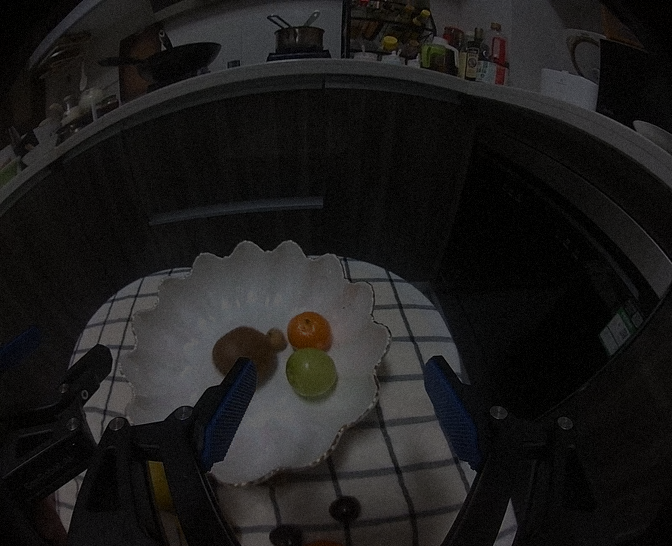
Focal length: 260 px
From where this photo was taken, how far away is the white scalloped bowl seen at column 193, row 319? 29.9 cm
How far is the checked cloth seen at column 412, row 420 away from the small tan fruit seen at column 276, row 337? 17.1 cm
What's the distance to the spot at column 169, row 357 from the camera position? 25.6 cm
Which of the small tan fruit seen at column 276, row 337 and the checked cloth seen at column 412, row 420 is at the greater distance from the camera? the small tan fruit
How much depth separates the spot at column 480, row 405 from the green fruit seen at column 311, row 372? 14.9 cm
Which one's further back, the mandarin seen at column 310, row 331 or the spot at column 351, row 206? the spot at column 351, row 206
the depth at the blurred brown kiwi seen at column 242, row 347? 23.7 cm
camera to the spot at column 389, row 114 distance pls 53.7 cm
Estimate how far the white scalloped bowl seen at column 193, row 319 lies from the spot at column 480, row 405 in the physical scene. 32.8 cm
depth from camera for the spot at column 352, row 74 45.4 cm
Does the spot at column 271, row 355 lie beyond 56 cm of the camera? no
